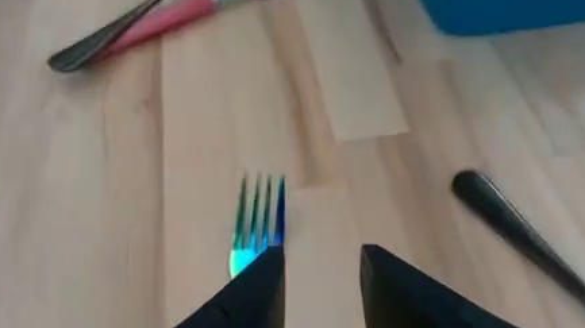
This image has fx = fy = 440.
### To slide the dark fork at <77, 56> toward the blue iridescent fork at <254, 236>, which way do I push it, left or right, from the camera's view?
Right.

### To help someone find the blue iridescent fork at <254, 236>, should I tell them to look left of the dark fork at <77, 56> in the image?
No.

